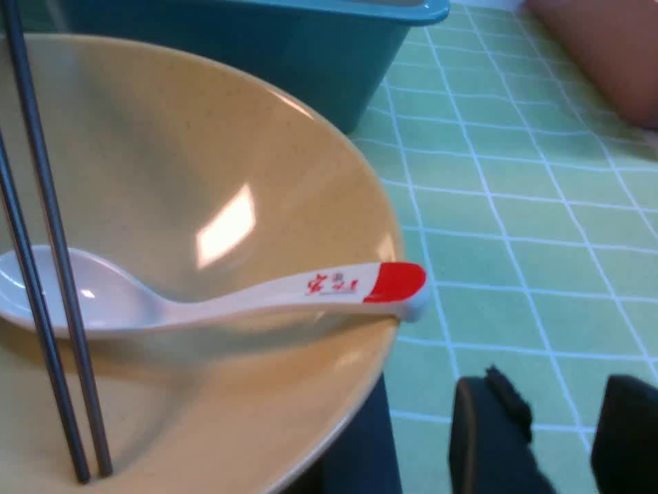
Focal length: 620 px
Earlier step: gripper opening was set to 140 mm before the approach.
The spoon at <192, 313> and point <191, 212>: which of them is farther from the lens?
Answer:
Point <191, 212>.
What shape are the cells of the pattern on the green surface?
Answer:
Squares
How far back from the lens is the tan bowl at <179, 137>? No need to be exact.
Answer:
26 centimetres.
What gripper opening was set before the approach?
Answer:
The gripper opening was set to 140 mm.
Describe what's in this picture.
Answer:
A tan bowl holds a white spoon with a red-tipped handle, with two dark chopsticks across it, next to a teal container on a green surface with a white grid.
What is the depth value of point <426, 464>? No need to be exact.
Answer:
24 centimetres.
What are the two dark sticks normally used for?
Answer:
Picking up food
